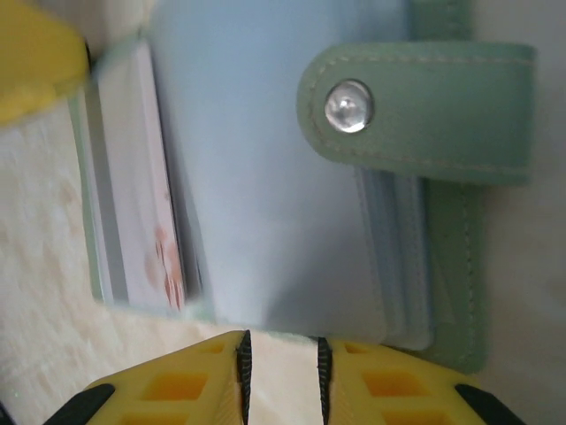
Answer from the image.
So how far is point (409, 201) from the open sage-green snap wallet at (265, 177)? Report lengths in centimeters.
3.5 centimeters
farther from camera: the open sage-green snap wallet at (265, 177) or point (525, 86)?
the open sage-green snap wallet at (265, 177)
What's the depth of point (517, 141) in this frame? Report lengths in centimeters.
5.6 centimeters
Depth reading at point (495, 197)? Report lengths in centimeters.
7.1 centimeters
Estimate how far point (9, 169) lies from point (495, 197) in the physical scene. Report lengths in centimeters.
26.7 centimeters
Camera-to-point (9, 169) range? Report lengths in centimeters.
22.1 centimeters
